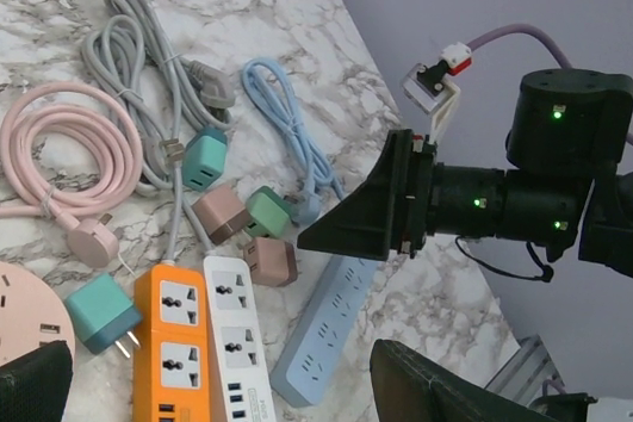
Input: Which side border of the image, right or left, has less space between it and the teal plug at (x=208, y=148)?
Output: Left
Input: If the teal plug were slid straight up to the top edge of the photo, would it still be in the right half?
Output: No
